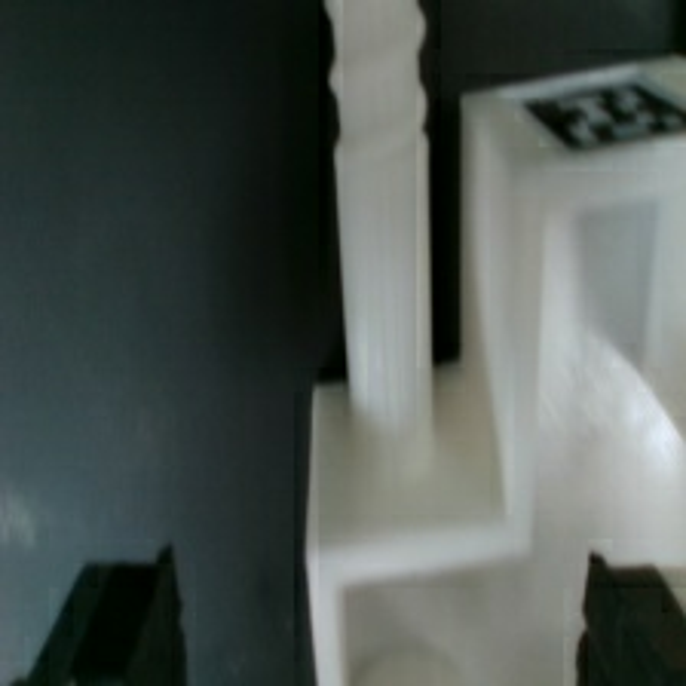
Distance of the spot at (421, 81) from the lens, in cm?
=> Depth: 8.7 cm.
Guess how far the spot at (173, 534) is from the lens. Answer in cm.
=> It's roughly 11.0 cm from the lens.
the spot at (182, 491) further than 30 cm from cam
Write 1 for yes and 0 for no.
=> 0
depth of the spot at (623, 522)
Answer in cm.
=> Looks like 10.9 cm.
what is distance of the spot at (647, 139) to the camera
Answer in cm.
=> The camera is 6.7 cm from the spot at (647, 139).
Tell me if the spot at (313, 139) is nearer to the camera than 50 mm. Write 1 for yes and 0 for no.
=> 0
